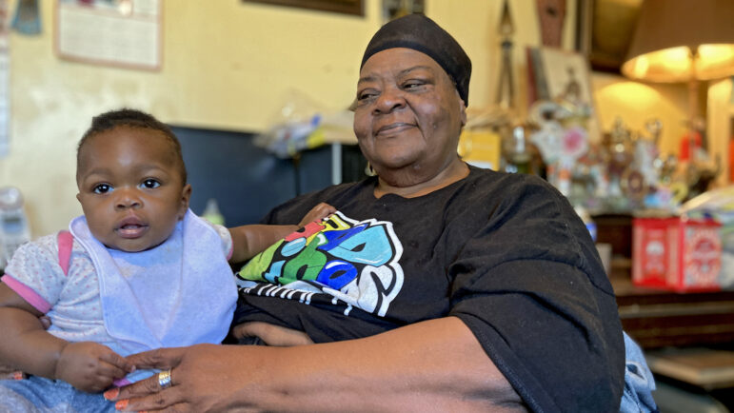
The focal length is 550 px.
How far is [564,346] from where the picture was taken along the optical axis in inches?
30.4

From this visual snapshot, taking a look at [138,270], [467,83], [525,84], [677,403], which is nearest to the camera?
[138,270]

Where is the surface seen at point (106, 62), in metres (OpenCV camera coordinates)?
(-1.12, -0.62, 2.36)

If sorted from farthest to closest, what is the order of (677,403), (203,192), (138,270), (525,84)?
(525,84)
(203,192)
(677,403)
(138,270)

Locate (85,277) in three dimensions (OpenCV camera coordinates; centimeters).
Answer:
(-51, 13, 99)

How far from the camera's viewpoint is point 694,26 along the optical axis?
2.60 metres

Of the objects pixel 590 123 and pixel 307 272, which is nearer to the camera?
pixel 307 272

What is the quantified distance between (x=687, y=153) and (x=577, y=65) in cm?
78

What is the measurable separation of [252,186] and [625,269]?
1.75m

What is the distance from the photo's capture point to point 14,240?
2.07m

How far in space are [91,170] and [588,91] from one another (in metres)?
2.83

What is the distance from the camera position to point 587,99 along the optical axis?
309 centimetres

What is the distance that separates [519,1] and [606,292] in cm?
262

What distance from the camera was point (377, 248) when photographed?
1.03 meters

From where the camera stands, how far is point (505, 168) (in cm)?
251

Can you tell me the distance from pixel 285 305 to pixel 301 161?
1470 mm

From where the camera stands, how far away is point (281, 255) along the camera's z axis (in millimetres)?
1134

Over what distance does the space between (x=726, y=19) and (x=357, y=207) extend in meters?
2.31

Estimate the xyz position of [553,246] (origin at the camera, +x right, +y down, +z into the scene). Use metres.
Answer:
(0.29, 0.06, 0.86)

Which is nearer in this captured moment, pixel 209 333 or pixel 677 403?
pixel 209 333

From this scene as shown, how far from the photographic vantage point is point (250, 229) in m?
1.26

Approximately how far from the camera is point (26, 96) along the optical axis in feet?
7.38

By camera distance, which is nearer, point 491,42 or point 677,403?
point 677,403
